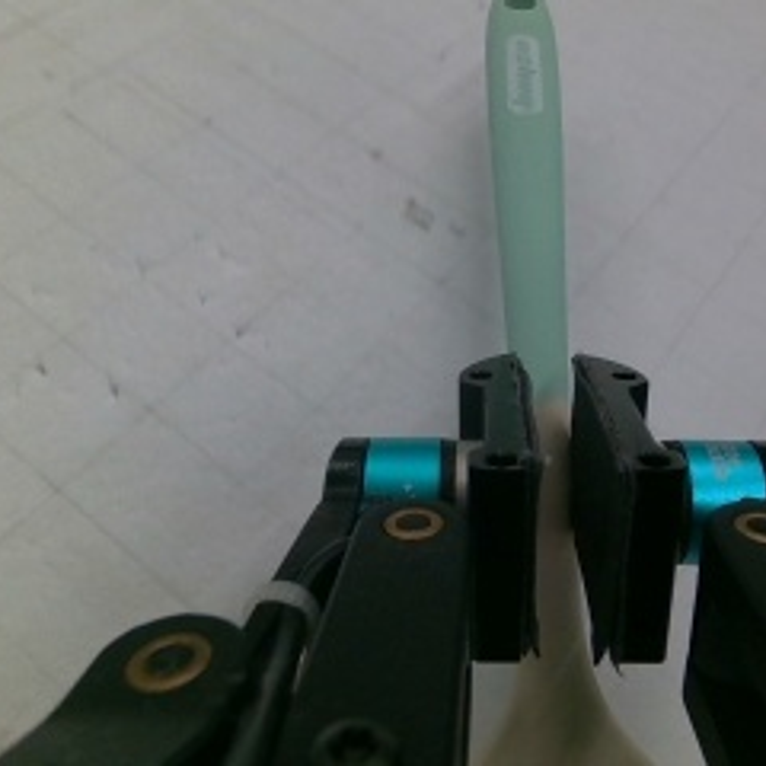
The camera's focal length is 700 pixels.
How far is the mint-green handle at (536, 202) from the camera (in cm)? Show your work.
Actual span: about 1.1 cm
Edges: (495, 205), (562, 201)
Span in pixels = sqrt((562 - 495)^2 + (205 - 201)^2) = 67 px
Distance = focal length * actual span / span in pixels = 700 * 1.1 / 67 = 11.5 cm
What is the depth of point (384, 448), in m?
0.084
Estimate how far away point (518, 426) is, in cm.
8.3
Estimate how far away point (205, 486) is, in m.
0.124
